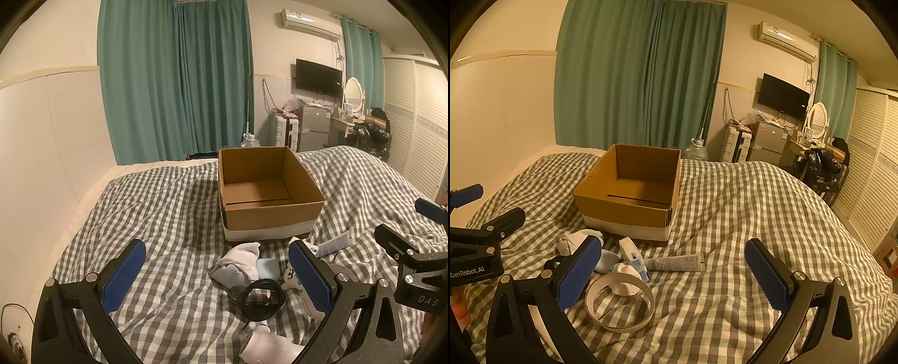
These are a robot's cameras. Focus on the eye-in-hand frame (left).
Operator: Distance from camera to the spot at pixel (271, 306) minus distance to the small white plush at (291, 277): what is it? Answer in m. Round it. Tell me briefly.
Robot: Something like -0.04 m.
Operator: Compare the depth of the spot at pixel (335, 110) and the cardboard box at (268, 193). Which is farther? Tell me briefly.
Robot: Farther: the spot at pixel (335, 110)
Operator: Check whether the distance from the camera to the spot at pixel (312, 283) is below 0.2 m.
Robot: yes
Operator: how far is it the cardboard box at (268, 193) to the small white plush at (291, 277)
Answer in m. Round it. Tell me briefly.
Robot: About 0.25 m.
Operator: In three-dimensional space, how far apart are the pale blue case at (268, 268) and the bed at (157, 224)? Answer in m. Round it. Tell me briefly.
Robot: It's about 0.24 m.
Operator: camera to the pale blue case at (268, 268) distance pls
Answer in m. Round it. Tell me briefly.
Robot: Approximately 0.27 m.
